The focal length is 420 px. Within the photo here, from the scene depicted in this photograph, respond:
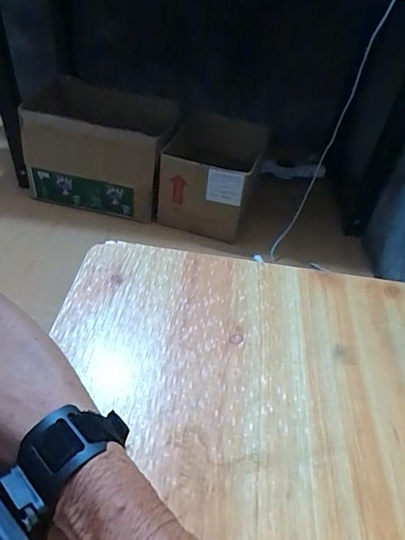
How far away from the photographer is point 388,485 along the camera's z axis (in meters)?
0.28

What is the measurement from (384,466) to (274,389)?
89 mm

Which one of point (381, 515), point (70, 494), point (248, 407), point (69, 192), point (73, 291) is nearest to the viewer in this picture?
point (70, 494)

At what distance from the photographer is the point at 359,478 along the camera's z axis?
27.8 centimetres

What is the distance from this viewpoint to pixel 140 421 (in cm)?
31.2

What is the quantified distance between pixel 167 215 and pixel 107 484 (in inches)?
47.96

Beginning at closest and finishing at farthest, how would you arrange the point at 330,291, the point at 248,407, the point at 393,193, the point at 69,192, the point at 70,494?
1. the point at 70,494
2. the point at 248,407
3. the point at 330,291
4. the point at 393,193
5. the point at 69,192

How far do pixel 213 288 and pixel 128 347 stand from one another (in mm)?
102

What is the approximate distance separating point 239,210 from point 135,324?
93.1 cm

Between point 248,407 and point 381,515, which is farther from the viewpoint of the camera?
point 248,407

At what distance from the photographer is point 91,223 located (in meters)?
1.44

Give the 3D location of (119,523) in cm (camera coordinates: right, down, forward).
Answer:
(-3.8, 11.6, 19.0)

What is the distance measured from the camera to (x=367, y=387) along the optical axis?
0.33 m

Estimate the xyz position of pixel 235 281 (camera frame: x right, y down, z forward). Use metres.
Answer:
(0.032, 0.011, 0.405)

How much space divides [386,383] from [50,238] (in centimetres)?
140.9

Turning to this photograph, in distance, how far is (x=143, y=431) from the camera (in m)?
0.31

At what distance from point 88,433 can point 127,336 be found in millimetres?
123

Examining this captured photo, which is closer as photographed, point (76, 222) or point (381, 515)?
point (381, 515)

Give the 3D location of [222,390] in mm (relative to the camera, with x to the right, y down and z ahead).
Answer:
(16, 93, 321)

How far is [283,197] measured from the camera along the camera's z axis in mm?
1142

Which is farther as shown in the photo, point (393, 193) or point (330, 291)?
point (393, 193)

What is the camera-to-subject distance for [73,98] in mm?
1397

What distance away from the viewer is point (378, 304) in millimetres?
400
